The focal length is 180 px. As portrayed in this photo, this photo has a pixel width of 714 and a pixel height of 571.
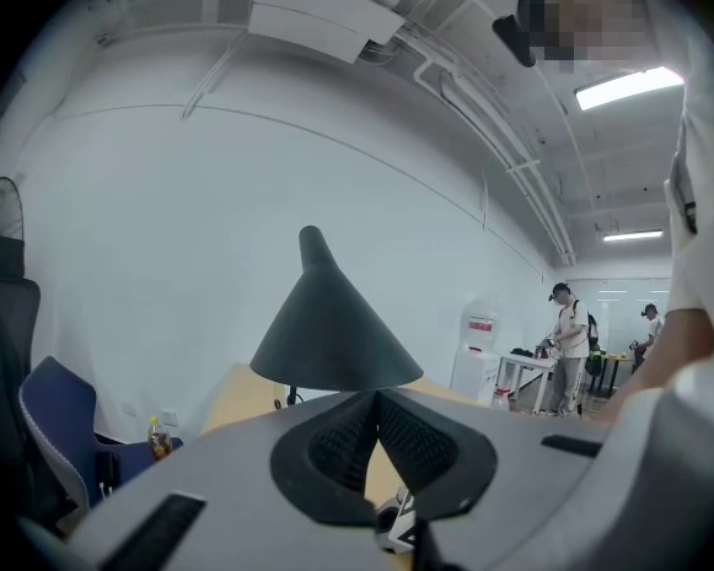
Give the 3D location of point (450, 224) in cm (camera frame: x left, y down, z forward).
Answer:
(-79.7, -53.9, 144.3)

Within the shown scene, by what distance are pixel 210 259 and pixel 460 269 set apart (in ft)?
5.737

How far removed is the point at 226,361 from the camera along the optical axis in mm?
784

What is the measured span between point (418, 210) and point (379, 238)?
44.1 centimetres

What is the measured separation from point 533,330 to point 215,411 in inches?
157.92

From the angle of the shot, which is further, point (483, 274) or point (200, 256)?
point (483, 274)

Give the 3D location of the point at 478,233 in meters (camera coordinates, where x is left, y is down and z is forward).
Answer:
(-1.224, -0.538, 1.624)

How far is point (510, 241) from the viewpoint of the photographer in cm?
195.4

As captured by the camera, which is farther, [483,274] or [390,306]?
[483,274]

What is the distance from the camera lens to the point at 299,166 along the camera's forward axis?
0.957m

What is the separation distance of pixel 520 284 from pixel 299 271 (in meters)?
2.822

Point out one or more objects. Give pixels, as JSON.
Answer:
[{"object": "cone", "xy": [333, 326]}]

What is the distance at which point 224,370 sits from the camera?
77.3 centimetres

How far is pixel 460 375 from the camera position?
134.2cm

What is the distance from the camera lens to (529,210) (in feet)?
7.907

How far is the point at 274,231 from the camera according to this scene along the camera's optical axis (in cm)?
90.7

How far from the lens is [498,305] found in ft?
4.273

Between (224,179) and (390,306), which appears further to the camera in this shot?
(390,306)
